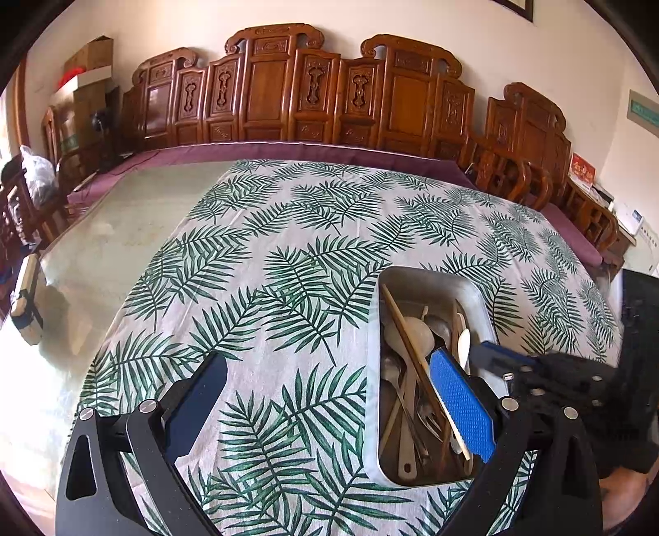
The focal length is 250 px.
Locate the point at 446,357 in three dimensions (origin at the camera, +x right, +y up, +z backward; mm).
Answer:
(52, -34, -100)

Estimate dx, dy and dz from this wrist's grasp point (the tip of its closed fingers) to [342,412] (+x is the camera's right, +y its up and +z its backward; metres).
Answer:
(0.012, -0.080, -0.070)

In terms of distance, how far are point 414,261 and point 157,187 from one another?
582 mm

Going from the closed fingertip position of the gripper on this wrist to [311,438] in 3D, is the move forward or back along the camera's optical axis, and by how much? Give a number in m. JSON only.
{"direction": "forward", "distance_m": 0.051}

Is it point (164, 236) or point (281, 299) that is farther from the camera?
point (164, 236)

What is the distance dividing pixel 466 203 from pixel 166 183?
0.729 meters

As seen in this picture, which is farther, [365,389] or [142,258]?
[142,258]

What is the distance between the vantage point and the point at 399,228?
406mm

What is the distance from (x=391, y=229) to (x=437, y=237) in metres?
0.083

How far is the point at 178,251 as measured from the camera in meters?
0.326

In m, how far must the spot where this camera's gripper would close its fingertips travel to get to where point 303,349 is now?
0.119

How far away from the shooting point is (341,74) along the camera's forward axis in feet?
2.983

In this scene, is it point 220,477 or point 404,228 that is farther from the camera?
point 404,228

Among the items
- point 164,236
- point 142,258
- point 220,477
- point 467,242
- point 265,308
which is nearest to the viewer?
point 220,477

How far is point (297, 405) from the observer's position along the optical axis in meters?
0.202

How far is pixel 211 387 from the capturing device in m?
0.095

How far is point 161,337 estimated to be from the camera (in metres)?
0.228

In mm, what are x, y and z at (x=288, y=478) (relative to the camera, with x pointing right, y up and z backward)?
(-32, -157, -155)

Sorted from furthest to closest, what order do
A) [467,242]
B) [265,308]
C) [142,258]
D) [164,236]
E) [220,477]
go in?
[467,242] > [164,236] > [142,258] > [265,308] > [220,477]

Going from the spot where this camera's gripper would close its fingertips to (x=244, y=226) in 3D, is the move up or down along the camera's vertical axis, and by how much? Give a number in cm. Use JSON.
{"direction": "up", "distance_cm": 11.9}

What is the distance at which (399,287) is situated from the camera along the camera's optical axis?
27.2cm

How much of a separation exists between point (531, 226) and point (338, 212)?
1.764ft

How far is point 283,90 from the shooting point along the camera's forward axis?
3.155 feet

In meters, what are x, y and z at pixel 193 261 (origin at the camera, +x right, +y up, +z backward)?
(-0.187, 0.027, -0.313)

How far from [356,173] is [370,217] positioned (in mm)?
194

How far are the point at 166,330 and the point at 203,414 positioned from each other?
0.198 metres

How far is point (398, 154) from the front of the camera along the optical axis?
41.06 inches
